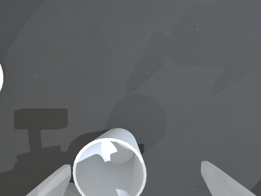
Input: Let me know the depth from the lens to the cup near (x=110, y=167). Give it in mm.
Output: 267 millimeters
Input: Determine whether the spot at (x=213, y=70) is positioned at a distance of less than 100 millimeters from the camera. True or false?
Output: False
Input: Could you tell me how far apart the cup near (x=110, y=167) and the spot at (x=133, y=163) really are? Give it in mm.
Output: 35 millimeters
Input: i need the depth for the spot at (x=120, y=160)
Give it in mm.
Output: 278 millimeters
